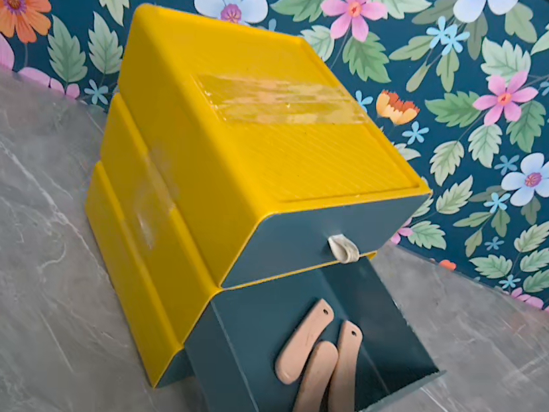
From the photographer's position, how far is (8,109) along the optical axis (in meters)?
0.526

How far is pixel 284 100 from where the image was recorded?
350mm

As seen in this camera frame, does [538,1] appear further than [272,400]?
Yes

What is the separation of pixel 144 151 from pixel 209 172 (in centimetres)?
9.1

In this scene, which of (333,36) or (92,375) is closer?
(92,375)

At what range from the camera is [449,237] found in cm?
77.1

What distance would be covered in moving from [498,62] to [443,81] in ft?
0.226

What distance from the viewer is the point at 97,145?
0.559 metres

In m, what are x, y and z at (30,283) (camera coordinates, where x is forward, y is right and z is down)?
(0.396, -0.225, 0.067)

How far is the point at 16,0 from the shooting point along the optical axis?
21.48 inches

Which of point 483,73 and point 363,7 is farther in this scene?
point 483,73

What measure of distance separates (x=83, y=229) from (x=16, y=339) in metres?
0.134

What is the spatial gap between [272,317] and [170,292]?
10.0 centimetres

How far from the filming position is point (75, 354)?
0.373 metres

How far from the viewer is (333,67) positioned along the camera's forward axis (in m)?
0.596

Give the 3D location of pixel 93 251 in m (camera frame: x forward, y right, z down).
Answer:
(0.452, -0.189, 0.045)

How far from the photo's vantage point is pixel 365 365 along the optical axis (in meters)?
0.415
